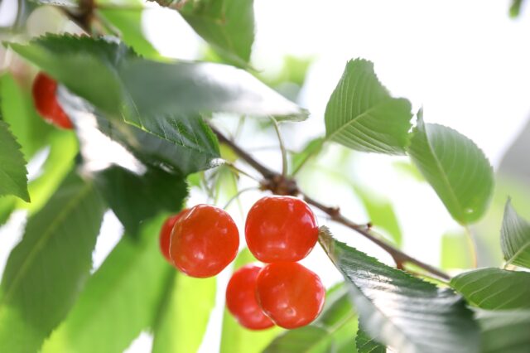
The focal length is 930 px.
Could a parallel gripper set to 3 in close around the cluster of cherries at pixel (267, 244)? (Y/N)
Y.

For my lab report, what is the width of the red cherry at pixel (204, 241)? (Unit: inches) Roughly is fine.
1 in.

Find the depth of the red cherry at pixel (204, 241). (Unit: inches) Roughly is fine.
11 in.

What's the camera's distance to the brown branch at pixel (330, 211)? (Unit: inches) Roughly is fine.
13 in.

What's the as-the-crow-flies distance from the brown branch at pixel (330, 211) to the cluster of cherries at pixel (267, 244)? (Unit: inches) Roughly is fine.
2 in.

